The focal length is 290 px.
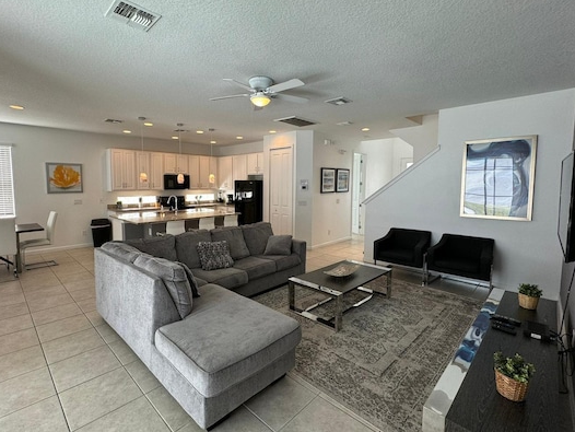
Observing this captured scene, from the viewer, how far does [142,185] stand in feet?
23.5

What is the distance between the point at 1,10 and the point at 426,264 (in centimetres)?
517

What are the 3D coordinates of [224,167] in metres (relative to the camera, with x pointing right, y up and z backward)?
(-1.93, 1.47, -8.69)

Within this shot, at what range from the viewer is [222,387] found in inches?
68.6

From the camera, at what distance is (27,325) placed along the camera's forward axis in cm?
296

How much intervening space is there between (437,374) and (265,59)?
3047 millimetres

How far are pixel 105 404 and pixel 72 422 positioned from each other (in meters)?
0.20

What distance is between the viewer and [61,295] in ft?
12.3

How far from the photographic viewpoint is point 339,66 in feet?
9.43

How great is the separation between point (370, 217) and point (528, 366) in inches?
164

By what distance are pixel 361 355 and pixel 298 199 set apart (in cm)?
410

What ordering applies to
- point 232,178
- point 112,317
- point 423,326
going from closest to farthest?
point 112,317 → point 423,326 → point 232,178

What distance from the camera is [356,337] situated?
2976 millimetres

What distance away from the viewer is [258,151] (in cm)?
815

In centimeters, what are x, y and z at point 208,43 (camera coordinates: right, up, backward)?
(-66, 143, -232)

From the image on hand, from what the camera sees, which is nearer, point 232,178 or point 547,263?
point 547,263

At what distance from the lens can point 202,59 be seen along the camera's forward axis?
2.62 meters

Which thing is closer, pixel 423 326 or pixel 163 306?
pixel 163 306

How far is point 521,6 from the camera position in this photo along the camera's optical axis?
1965mm

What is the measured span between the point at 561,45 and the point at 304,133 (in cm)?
425

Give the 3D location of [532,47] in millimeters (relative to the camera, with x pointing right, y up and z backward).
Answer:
(2045, 1420, -2562)

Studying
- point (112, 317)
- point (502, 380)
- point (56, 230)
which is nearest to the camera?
point (502, 380)

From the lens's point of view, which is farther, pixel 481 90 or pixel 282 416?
pixel 481 90
